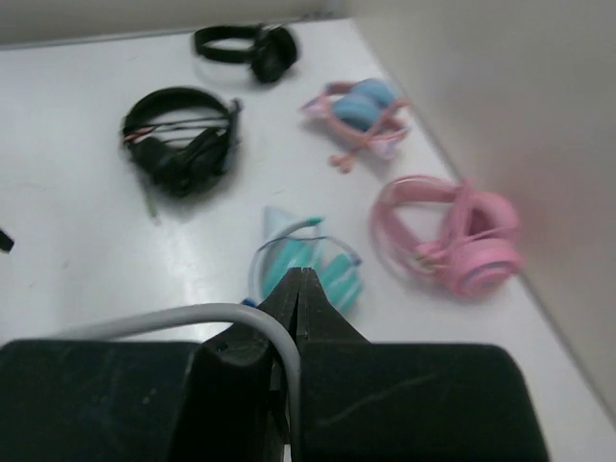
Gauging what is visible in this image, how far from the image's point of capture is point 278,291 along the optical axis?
0.12m

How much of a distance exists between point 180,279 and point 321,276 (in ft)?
0.61

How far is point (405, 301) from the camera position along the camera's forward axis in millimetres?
545

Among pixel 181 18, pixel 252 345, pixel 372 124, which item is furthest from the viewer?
pixel 181 18

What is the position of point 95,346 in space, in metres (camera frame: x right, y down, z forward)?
(-0.020, 0.011, 0.034)

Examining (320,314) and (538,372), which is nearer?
(320,314)

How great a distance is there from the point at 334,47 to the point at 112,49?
1.339ft

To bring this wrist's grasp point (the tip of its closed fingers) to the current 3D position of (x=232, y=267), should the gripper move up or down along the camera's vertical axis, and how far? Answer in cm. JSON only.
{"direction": "down", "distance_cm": 3.3}

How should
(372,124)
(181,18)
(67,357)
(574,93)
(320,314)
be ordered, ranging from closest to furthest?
(67,357), (320,314), (574,93), (372,124), (181,18)

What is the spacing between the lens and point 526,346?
1.821ft

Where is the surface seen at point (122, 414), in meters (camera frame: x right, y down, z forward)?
(-0.016, 0.015, 0.030)

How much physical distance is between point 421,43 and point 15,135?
2.125 ft

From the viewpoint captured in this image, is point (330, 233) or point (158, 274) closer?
point (158, 274)

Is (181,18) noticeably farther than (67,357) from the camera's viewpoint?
Yes

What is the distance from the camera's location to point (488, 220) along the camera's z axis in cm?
53.3

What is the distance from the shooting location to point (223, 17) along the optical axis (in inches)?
29.60

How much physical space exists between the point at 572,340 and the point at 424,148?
1.262 feet

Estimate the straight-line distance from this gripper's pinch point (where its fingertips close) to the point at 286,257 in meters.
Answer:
0.31

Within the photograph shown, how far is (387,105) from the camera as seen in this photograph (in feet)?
2.04

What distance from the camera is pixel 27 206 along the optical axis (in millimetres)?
489

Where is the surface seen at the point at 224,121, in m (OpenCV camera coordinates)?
(-0.146, -0.170, 0.602)

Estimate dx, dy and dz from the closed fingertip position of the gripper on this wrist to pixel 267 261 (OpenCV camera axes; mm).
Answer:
(-56, 22, 326)

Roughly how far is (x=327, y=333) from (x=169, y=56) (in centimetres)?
70.7

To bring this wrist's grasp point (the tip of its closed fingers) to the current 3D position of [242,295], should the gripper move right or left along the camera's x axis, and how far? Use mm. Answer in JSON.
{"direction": "left", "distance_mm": 92}

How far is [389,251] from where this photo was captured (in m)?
0.58

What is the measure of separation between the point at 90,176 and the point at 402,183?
456 mm

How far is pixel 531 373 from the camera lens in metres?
0.54
